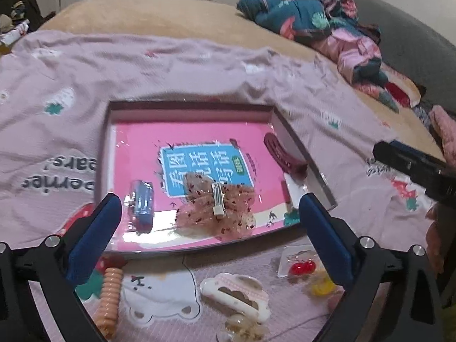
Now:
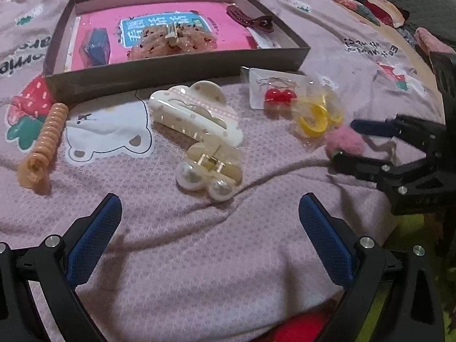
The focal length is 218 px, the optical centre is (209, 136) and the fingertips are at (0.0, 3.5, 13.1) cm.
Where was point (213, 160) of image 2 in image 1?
[246, 334]
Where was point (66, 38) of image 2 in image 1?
[105, 168]
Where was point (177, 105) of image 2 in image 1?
[223, 293]
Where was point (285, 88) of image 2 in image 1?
[308, 260]
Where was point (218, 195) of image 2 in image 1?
out of view
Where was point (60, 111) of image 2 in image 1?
[116, 277]
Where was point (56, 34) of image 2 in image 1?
[96, 169]
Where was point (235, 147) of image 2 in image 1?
[263, 323]
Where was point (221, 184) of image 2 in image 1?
out of view
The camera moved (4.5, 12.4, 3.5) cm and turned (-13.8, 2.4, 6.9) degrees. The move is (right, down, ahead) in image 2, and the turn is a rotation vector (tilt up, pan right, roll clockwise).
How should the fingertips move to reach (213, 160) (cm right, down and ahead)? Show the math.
Same point in image 1: (246, 334)
Lens distortion: too large to triangulate
Depth: about 14.3 cm
Right of the camera = (x - centre x) * depth / focal length = (213 - 209) * 14.3 / 218 = 0.3 cm
Down from the camera = (y - centre y) * depth / focal length = (160 - 136) * 14.3 / 218 = 1.6 cm
Offset = (right, down, depth) - fingertips = (0.3, 1.6, 14.3) - (0.0, 3.5, 13.1) = (0.3, -1.9, 1.2) cm
Between the fingers? no
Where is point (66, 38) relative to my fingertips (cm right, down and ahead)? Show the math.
Same point in image 1: (105, 168)
Lens distortion: too large to triangulate
Depth: about 21.8 cm
Right of the camera: about -18.6 cm
Down from the camera: about -12.8 cm
Offset = (right, down, depth) - fingertips = (-18.6, -12.8, 21.8) - (0.0, 3.5, 13.1) = (-18.6, -16.3, 8.7) cm
Between the fingers? no
